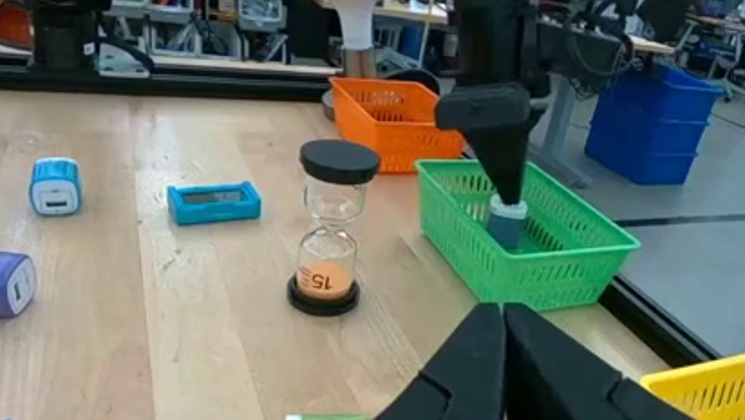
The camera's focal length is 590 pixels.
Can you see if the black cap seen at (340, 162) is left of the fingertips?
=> Yes
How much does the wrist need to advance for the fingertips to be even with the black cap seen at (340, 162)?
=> 0.232m along the approach axis.
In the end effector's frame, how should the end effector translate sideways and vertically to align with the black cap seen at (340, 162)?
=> Move 0.069m left and 0.027m down.
